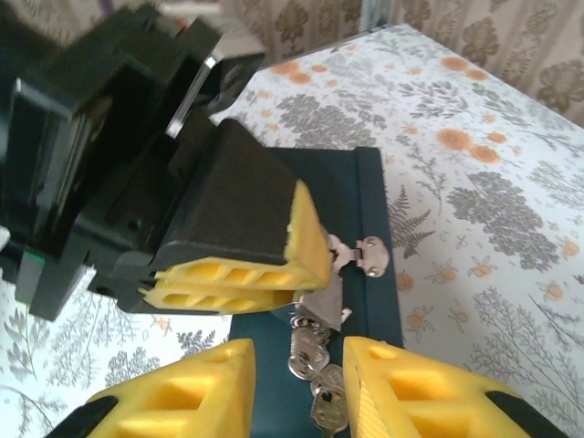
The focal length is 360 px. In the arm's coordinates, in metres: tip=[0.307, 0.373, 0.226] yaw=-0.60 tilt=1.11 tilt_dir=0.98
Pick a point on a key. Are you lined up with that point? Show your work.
Key: at (325, 414)
Spot straight below the gripper: (300, 401)
Gap right in the image ≈ 0.009 m
Gap up in the image ≈ -0.006 m
Image right, in the arm's axes = (cos(yaw), sin(yaw)) = (cos(-0.60), sin(-0.60)) = (0.825, -0.565)
Image up, in the arm's axes = (-sin(yaw), cos(yaw)) = (0.565, 0.825)
Move = gap right × image right + gap up × image up = 0.009 × (0.825, -0.565) + (-0.006) × (0.565, 0.825) = (0.004, -0.010) m
Goal = tip + move = (0.307, 0.373) + (0.004, -0.010) = (0.311, 0.363) m
Distance to move = √(0.004² + (-0.010)²) = 0.011 m
Lined up (within 0.02 m)? 0.011 < 0.02, so yes
